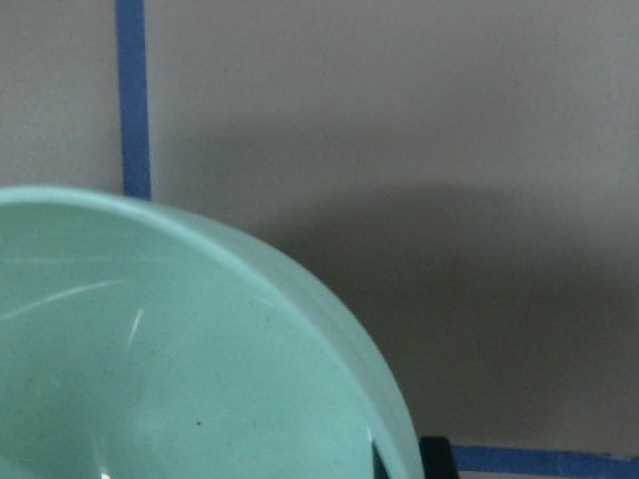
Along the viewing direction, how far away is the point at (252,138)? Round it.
About 21 cm.
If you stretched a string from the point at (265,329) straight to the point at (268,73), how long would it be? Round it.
About 9 cm.
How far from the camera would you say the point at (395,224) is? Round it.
About 21 cm.
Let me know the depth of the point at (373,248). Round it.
About 21 cm.
